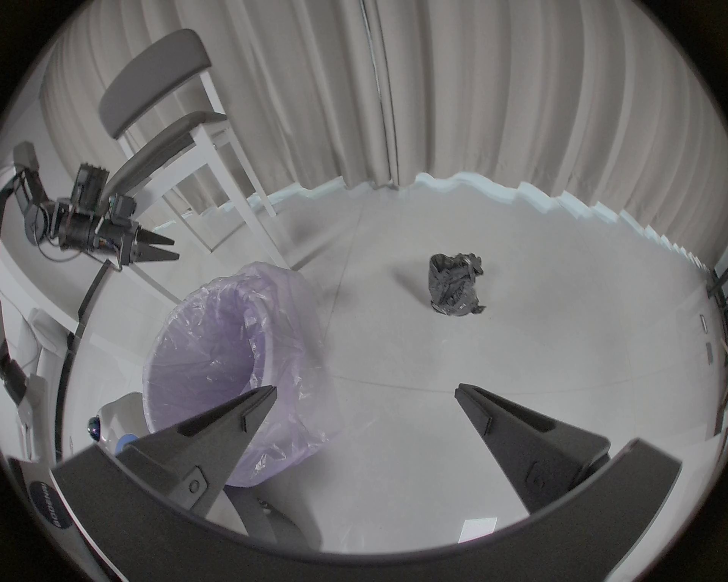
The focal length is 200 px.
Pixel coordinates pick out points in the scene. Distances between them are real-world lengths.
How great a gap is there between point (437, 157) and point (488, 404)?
0.756 metres

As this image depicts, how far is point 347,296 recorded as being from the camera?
1.552 feet

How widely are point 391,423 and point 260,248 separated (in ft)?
2.187

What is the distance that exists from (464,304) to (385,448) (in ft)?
0.920

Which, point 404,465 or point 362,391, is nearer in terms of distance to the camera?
point 404,465

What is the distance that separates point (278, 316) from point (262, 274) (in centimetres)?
6.9

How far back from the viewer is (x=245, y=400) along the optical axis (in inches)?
2.55

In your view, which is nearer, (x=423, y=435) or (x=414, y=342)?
(x=423, y=435)

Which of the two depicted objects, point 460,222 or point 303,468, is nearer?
point 303,468

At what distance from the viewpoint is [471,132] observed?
503mm

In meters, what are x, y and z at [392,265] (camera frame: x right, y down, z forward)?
(0.074, -0.068, 0.500)

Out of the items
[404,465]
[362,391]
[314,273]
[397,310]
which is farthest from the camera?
[314,273]

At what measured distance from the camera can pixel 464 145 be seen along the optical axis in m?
0.544

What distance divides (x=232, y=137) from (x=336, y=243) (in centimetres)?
50.9

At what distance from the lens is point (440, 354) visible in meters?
0.359

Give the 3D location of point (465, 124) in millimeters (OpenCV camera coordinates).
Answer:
(335, -550, 478)

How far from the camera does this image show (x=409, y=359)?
366 millimetres

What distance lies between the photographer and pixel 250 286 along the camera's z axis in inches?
8.35

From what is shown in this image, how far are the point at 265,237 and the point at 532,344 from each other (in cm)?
64.1

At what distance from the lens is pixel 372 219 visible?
0.617 meters

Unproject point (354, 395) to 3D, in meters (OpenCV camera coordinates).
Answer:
(-0.018, 0.196, 0.348)

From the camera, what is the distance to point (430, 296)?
1.421 feet

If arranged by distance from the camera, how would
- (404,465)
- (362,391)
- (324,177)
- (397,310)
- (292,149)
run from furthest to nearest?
(324,177) > (292,149) > (397,310) > (362,391) > (404,465)
